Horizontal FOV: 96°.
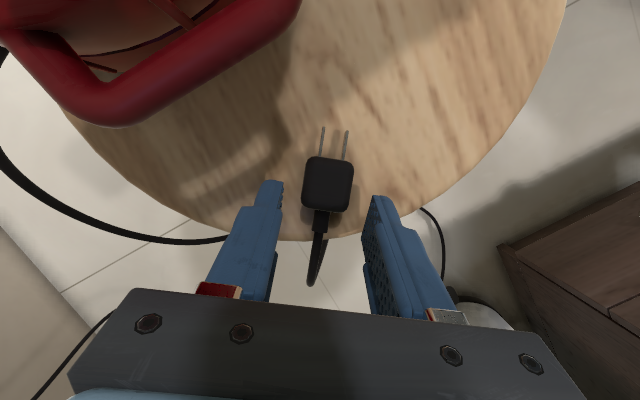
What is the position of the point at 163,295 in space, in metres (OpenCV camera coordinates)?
(-0.033, 0.020, 0.062)

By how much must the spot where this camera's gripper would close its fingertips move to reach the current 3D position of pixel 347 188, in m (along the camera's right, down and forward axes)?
(0.012, -0.012, -0.004)

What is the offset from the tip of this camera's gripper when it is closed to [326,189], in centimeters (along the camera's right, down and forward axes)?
(0.1, -1.1, -0.5)

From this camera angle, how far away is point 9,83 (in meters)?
0.56

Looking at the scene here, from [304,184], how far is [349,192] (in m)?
0.02

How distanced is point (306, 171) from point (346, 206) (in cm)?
2.8

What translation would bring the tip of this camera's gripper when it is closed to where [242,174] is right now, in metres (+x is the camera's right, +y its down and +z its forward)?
(-0.047, -0.021, 0.015)

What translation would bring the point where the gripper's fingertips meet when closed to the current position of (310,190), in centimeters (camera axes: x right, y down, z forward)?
(-0.7, -1.1, -0.5)

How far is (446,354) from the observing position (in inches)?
2.37

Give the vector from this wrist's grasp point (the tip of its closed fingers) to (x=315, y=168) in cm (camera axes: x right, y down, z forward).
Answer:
(-0.4, -2.2, -0.6)

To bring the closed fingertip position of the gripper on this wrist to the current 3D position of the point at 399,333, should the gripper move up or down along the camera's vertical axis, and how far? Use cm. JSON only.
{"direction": "down", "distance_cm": 2.3}

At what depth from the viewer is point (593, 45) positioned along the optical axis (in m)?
0.57

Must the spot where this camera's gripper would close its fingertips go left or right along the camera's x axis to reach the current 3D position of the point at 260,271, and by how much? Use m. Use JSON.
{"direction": "left", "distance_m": 0.020}

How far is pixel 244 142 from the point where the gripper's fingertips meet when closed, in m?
0.06

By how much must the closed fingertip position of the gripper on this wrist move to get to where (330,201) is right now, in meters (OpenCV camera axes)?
(0.003, -0.005, -0.004)

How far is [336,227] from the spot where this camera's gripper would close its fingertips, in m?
0.03

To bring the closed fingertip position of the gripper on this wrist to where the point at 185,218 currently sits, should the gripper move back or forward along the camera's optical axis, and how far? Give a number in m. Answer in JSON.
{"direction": "forward", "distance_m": 0.485}

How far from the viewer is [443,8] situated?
0.497ft

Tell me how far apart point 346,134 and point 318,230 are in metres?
0.05

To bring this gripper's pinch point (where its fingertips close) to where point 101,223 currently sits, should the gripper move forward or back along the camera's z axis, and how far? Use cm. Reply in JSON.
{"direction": "forward", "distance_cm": 10.8}
